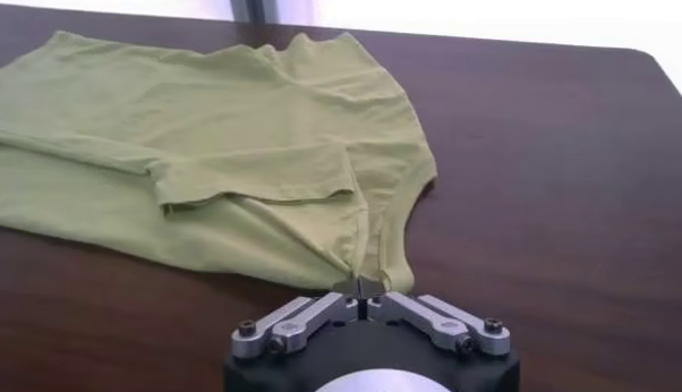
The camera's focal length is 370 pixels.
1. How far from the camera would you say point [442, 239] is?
That's 30.7 centimeters.
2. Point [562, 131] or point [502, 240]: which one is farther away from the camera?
The more distant is point [562, 131].
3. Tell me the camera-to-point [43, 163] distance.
Around 38.3 centimeters.
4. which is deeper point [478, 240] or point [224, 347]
It's point [478, 240].
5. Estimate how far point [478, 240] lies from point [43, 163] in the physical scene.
They're about 43.4 centimeters apart.
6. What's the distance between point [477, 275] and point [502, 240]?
About 4.3 centimeters.
